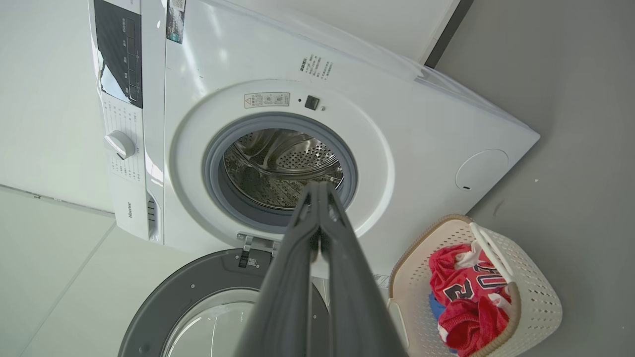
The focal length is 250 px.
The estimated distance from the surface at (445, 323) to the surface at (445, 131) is 14 inches.
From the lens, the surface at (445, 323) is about 18 inches away.
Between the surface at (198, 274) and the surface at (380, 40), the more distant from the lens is the surface at (380, 40).
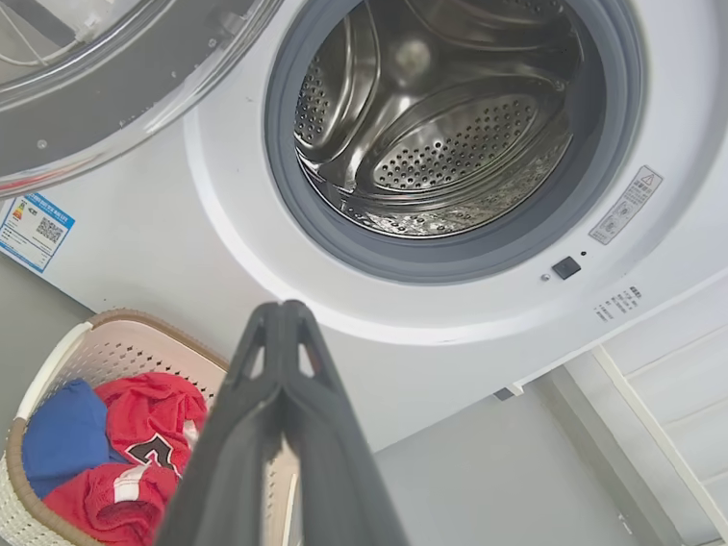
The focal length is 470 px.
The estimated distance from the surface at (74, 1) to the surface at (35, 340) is 17 inches.
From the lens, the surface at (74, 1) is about 10 inches away.
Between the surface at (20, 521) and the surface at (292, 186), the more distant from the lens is the surface at (292, 186).
